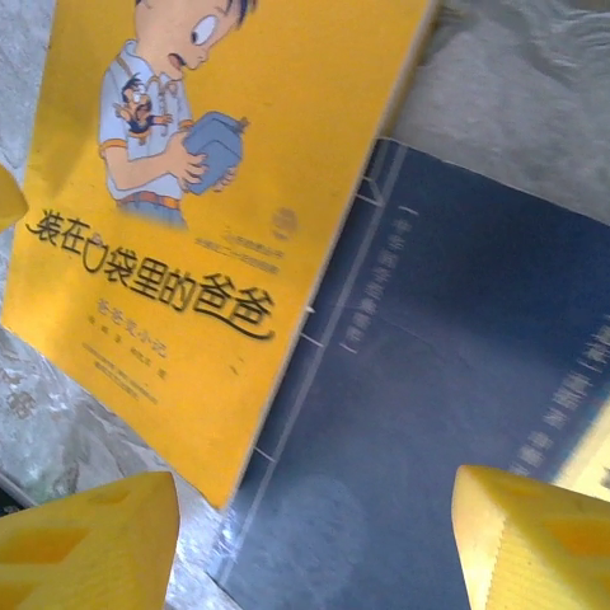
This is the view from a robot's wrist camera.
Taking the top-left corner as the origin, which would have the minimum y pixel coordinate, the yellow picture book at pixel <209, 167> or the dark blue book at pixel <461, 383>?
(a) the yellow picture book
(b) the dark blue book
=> a
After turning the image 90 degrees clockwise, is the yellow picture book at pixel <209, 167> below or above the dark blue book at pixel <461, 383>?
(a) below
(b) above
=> b
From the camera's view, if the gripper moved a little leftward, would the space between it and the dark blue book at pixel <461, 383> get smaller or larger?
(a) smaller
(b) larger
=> b
